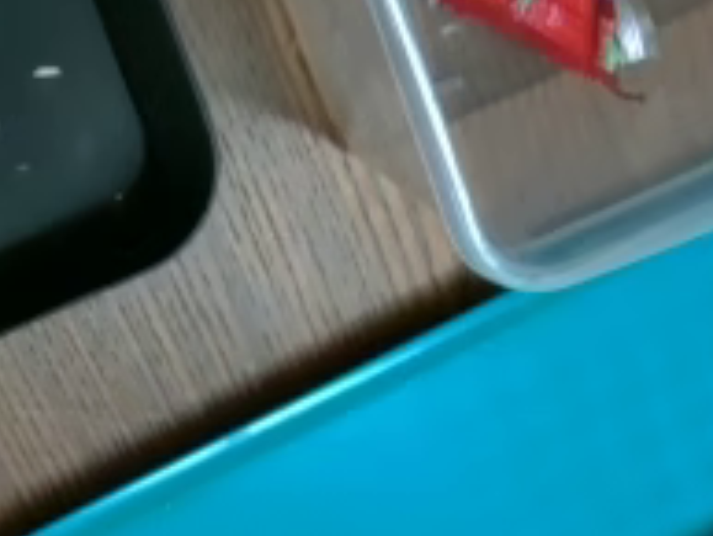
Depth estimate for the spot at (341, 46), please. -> 30.8 centimeters
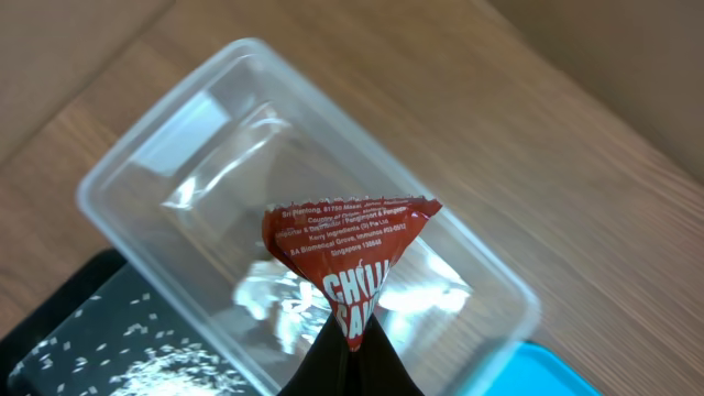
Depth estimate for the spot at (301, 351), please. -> 34.1 centimeters
